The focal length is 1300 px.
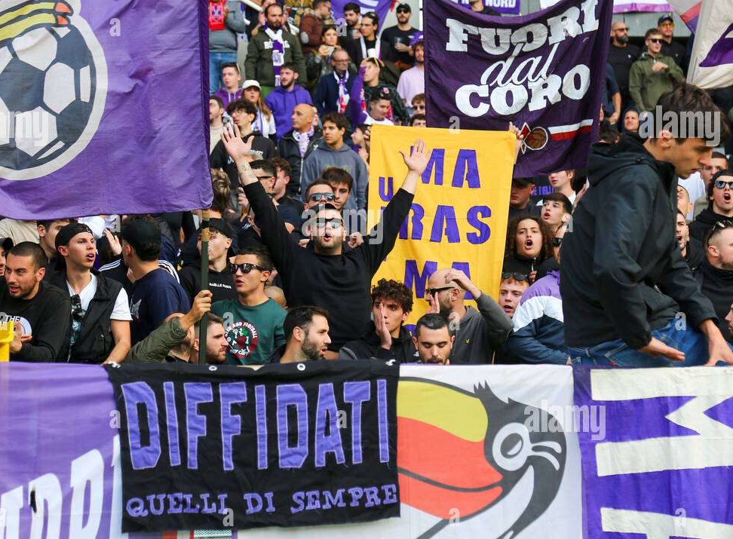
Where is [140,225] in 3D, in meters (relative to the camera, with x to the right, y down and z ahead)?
(-1.43, -0.28, 8.20)

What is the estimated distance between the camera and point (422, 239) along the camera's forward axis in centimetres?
931

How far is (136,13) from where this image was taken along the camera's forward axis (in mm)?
6439

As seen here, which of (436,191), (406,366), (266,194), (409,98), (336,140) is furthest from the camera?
(409,98)

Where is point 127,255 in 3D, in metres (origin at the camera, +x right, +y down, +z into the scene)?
(-1.55, -0.09, 8.39)

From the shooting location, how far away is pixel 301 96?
1451cm

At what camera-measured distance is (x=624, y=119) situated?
15.9 meters

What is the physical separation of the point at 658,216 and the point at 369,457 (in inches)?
67.8

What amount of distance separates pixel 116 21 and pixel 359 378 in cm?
214

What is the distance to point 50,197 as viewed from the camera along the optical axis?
20.3 ft

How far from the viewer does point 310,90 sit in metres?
15.8

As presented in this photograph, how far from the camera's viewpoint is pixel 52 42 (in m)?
6.35

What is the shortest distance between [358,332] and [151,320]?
4.32 ft

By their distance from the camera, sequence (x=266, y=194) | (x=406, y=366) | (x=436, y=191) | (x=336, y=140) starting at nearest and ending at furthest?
(x=406, y=366), (x=266, y=194), (x=436, y=191), (x=336, y=140)

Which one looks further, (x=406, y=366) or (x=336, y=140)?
(x=336, y=140)

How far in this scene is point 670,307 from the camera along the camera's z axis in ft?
20.2

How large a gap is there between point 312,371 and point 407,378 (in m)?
0.45

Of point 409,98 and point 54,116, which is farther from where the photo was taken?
point 409,98

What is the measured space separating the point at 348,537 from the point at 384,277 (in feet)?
11.4

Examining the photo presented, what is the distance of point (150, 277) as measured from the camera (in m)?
8.23

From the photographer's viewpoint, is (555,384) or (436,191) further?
(436,191)

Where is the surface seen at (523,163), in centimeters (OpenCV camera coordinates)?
(113, -76, 937)

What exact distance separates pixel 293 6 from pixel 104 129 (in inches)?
444
